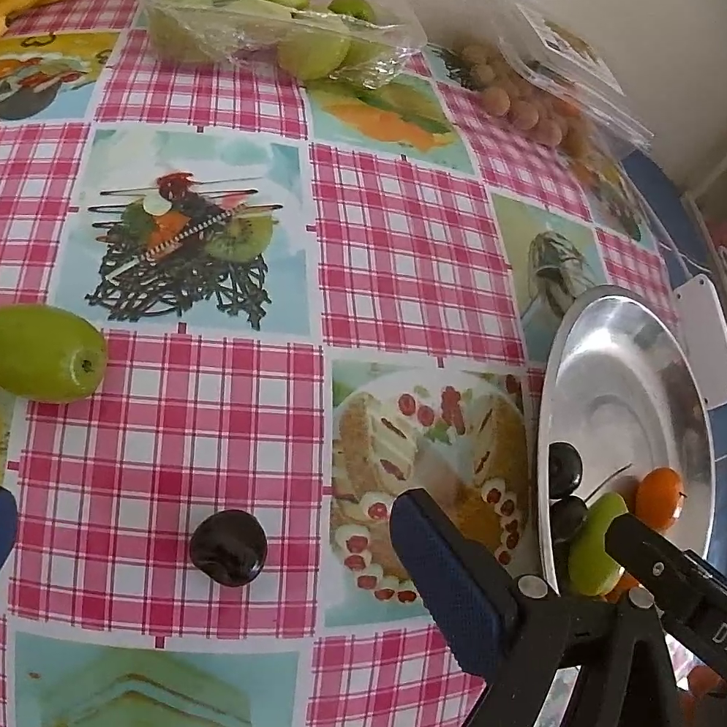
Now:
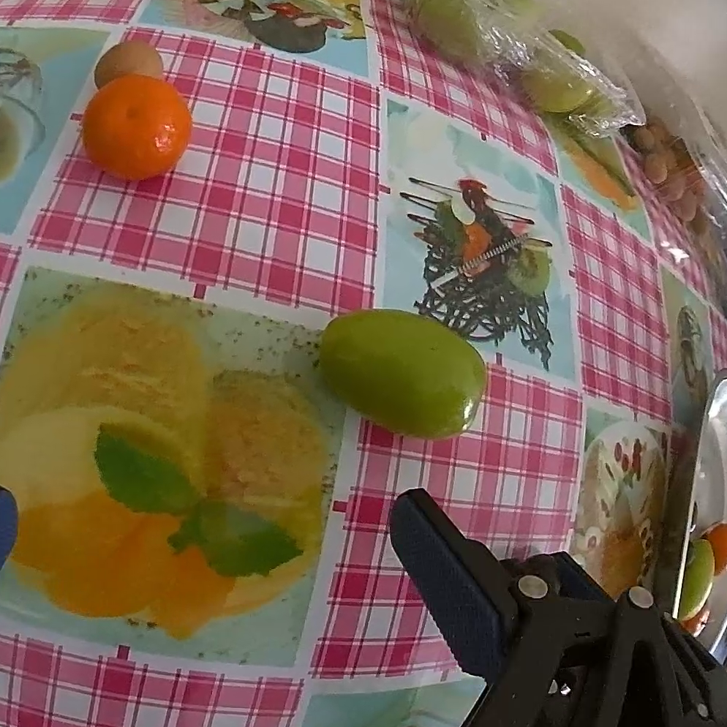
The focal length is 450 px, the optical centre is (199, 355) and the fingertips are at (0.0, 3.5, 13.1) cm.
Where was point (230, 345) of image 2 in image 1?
out of view
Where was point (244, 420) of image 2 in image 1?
out of view
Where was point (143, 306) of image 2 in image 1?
out of view
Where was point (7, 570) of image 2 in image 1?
out of view
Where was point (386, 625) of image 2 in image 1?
[70, 575]
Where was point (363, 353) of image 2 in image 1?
out of view
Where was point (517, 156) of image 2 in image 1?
[245, 134]
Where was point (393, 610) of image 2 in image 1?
[74, 561]
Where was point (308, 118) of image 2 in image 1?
[19, 171]
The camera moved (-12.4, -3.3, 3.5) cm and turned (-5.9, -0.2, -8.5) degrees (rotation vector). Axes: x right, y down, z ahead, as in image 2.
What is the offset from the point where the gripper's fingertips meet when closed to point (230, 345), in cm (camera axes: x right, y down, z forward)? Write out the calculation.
In image 1: out of view, so can't triangulate
Depth ≈ 14.1 cm
Right of the camera = (x - centre x) · depth / focal length = (230 - 199) · 14.1 / 450 = 1.0 cm
Down from the camera = (y - centre y) · depth / focal length = (345 - 355) · 14.1 / 450 = -0.3 cm
From the fingertips = (right, down, depth) - fingertips = (1.0, -0.3, 14.1) - (0.0, 3.5, 13.1) = (1.0, -3.8, 1.0) cm
Would the fingertips close on that exact spot? no
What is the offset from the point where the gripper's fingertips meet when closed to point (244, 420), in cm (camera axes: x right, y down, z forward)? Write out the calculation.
In image 1: out of view, so can't triangulate
Depth ≈ 13.7 cm
Right of the camera = (x - centre x) · depth / focal length = (244 - 199) · 13.7 / 450 = 1.4 cm
Down from the camera = (y - centre y) · depth / focal length = (420 - 355) · 13.7 / 450 = 2.0 cm
From the fingertips = (right, down, depth) - fingertips = (1.4, 2.0, 13.7) - (0.0, 3.5, 13.1) = (1.4, -1.5, 0.6) cm
Would the fingertips close on that exact spot? maybe
